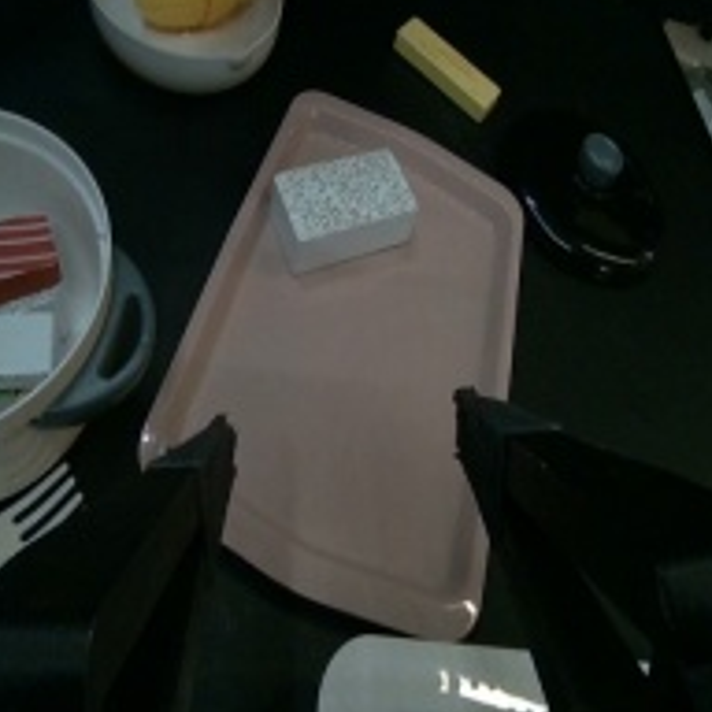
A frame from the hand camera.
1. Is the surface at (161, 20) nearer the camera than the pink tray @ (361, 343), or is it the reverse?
The pink tray @ (361, 343).
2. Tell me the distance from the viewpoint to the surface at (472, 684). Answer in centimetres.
About 20.3 centimetres.
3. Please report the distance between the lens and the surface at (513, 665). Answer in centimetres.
About 20.9 centimetres.
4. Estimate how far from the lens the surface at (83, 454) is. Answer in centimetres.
About 23.2 centimetres.
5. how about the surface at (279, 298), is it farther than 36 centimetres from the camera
No.
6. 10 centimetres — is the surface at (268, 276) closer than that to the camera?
No.
